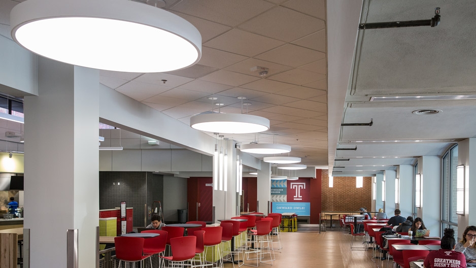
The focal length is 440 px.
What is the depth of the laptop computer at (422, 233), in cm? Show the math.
Endpoints: (415, 233), (429, 233)
Real size: about 24.8 cm
Size in pixels = 429 - 415 = 14 px
Distance = focal length * real size / size in pixels = 440 * 24.8 / 14 = 779.4 cm
